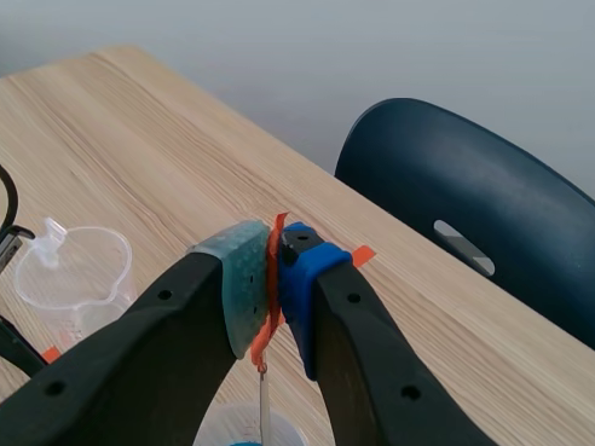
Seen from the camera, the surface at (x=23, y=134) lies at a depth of 70.1 centimetres.
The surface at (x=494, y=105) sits 112.6 centimetres from the camera.
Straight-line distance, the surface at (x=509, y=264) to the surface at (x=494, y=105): 68.2 centimetres.
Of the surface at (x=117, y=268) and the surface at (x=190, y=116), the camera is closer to the surface at (x=117, y=268).
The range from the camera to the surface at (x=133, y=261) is 53.3 centimetres.
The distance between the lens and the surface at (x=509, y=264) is 57.1 centimetres.
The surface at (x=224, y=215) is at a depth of 59.0 centimetres.
